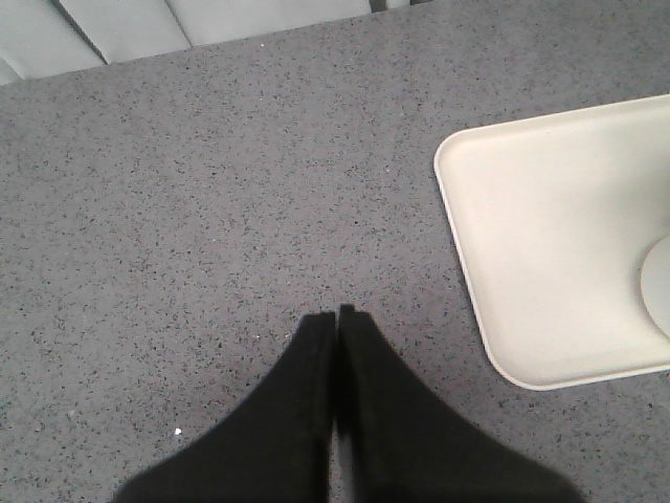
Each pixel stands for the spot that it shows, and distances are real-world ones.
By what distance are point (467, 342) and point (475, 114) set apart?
0.212m

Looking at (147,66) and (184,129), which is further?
(147,66)

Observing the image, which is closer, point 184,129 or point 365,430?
point 365,430

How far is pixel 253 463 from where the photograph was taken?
64 mm

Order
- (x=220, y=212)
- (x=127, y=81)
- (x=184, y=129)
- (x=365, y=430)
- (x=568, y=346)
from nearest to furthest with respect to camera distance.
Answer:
(x=365, y=430), (x=568, y=346), (x=220, y=212), (x=184, y=129), (x=127, y=81)

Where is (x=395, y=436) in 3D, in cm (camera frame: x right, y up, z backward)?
(0.8, -2.9, -7.1)

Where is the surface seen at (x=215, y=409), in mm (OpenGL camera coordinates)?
(-88, -132, -378)

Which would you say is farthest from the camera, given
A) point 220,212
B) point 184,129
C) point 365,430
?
point 184,129

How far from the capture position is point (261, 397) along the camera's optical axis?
83 millimetres

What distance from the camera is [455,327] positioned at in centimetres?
38.8

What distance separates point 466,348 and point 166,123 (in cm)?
34.4

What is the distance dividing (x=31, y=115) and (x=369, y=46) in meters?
0.346

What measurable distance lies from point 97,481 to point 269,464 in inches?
14.55

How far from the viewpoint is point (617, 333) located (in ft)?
1.228

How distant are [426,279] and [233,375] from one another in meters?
0.166

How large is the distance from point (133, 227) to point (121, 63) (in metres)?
0.198

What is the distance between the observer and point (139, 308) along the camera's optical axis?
1.371ft

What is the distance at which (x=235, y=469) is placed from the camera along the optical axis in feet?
0.207

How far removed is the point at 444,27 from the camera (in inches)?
20.69

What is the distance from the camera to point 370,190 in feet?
1.473

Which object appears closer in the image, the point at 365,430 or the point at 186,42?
the point at 365,430

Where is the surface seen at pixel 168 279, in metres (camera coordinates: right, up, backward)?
(-0.139, -0.042, -0.428)

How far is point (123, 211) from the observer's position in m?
0.461
